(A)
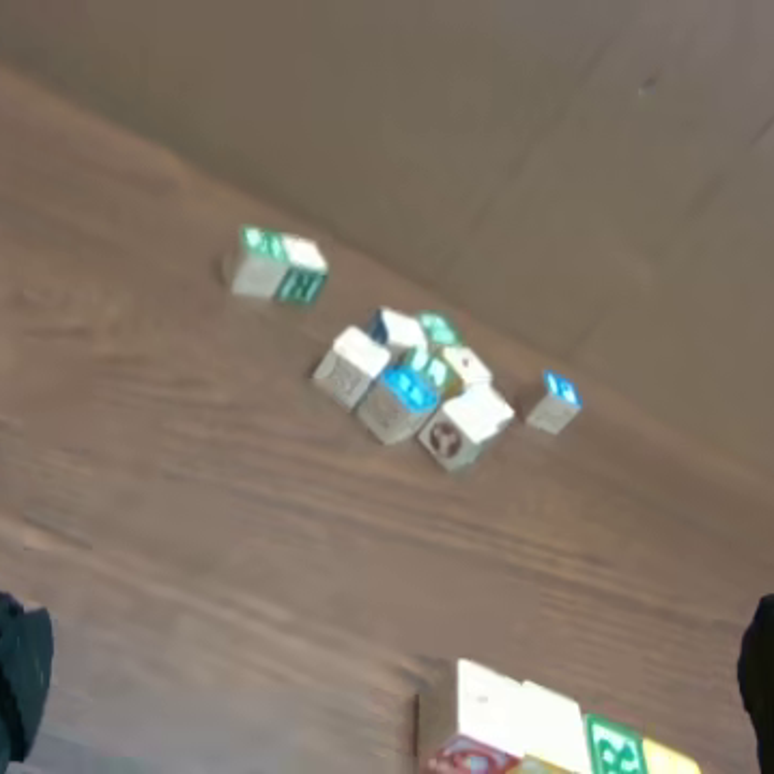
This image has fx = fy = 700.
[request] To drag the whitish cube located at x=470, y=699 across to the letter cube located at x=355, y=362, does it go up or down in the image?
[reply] up
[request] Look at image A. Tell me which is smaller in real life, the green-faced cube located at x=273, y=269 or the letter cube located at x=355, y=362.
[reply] the letter cube
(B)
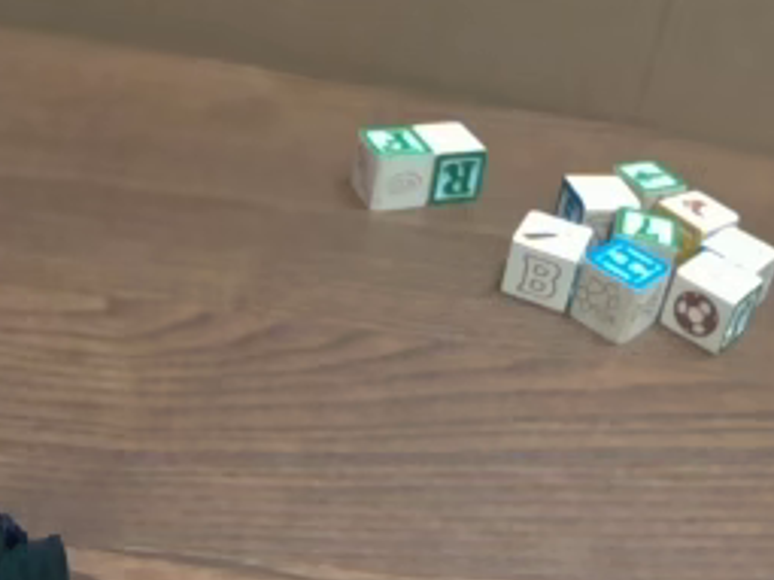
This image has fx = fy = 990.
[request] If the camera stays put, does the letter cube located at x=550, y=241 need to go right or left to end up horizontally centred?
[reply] left
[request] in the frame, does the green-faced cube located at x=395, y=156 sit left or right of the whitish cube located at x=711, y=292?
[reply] left
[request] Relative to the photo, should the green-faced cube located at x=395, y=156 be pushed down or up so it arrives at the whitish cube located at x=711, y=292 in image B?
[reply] down
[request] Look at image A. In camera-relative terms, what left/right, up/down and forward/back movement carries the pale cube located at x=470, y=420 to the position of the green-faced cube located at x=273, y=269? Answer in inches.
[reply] 4.7 inches to the left, 3.7 inches up and 1.2 inches forward
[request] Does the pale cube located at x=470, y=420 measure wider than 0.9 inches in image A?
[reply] yep
